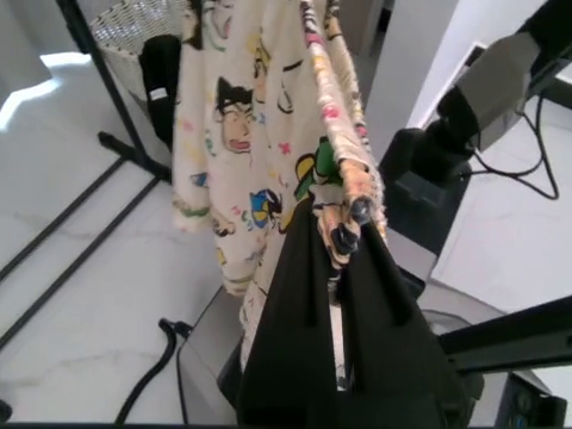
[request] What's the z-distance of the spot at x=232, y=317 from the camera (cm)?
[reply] ~76.8 cm
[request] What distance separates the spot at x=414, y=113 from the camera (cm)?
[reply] ~100.4 cm
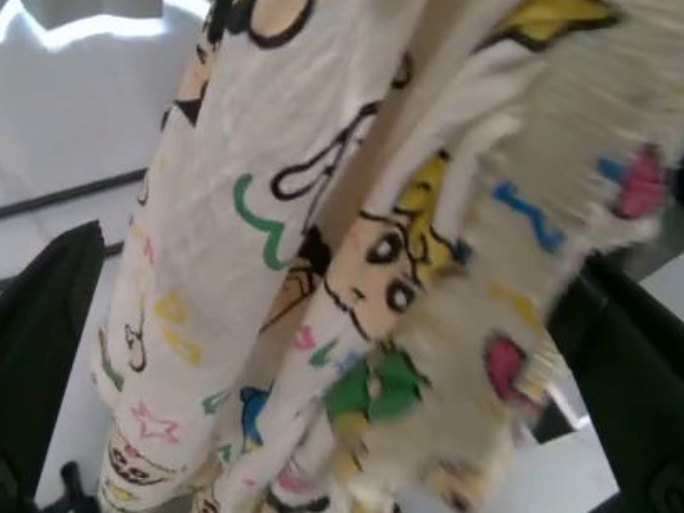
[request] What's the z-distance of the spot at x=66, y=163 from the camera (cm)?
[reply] ~99.6 cm
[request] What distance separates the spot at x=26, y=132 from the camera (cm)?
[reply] ~99.8 cm
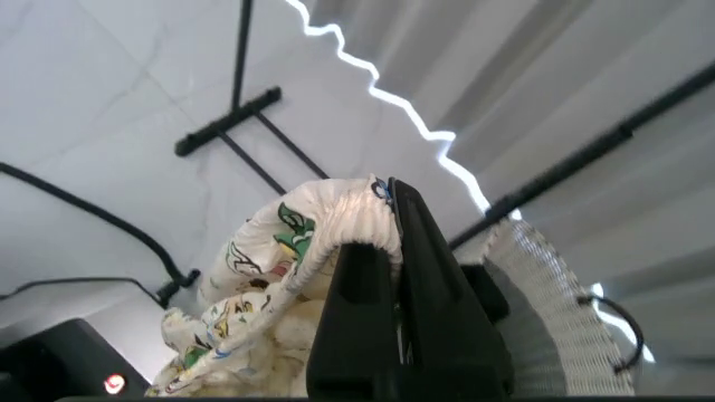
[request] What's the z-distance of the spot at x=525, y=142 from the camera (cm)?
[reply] ~104.1 cm
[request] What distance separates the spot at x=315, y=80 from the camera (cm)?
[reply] ~131.3 cm
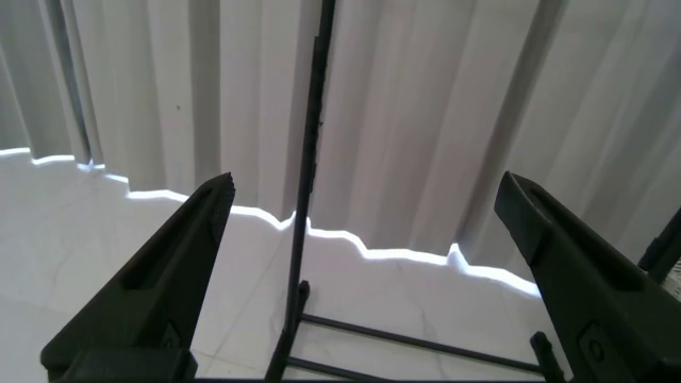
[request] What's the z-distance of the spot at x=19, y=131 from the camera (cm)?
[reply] ~140.6 cm
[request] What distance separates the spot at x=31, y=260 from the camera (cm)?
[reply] ~100.1 cm
